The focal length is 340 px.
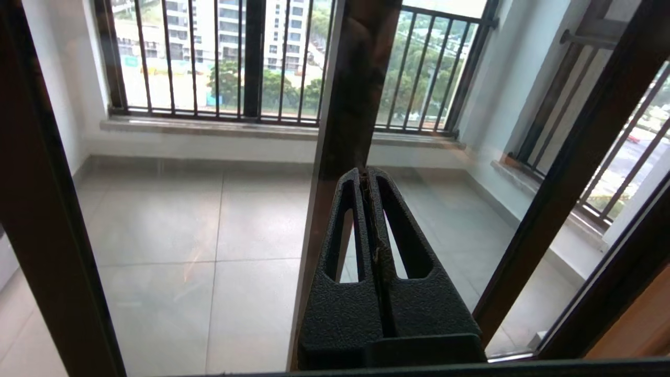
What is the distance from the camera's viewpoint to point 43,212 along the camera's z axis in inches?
18.44

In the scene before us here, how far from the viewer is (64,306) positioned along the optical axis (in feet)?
1.87

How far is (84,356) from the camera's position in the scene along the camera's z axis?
64.9 cm

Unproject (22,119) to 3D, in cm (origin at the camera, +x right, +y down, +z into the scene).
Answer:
(-36.9, -7.8, 39.9)

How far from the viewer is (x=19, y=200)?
0.45m

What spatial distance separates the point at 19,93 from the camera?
1.274 ft

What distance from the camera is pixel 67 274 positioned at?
1.759 feet

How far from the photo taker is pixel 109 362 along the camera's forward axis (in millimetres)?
677

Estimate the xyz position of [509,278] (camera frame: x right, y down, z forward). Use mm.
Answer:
(446, 237, 860)

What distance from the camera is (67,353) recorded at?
630 millimetres

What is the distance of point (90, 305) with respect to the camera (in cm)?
58.3
